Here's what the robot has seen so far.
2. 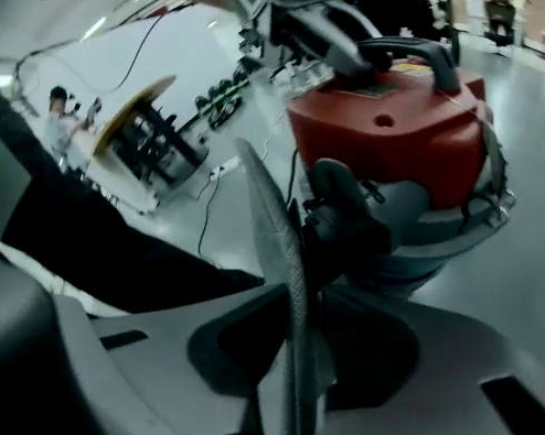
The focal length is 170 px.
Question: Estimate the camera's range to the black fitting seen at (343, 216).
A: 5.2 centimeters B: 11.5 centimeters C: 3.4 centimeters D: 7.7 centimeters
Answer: B

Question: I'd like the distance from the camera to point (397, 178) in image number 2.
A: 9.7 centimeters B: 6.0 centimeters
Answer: A

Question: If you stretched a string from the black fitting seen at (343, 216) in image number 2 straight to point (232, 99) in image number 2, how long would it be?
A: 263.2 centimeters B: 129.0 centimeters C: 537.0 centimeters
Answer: A

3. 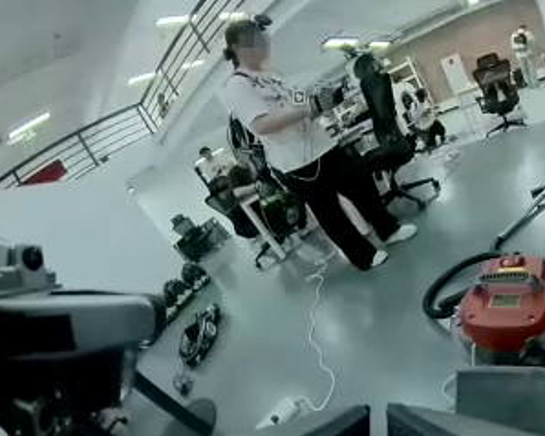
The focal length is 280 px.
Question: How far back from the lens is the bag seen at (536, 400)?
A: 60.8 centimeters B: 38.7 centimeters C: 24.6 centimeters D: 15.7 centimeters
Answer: C

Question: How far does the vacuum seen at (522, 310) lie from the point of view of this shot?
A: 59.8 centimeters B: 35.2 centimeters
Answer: B

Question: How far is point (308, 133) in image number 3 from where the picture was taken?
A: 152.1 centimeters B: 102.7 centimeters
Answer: A

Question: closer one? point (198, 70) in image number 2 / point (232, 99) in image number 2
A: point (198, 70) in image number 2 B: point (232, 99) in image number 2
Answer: B

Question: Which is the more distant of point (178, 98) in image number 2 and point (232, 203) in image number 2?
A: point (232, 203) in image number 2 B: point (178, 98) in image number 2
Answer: B

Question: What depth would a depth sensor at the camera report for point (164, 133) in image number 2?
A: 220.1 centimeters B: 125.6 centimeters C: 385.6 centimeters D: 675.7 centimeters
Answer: B

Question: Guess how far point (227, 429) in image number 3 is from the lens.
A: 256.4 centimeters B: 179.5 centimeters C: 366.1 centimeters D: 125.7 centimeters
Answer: D

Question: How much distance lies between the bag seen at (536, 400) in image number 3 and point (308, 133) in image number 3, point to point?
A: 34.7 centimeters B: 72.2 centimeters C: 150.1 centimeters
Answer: C

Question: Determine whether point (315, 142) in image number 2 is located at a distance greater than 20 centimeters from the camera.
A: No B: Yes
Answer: A

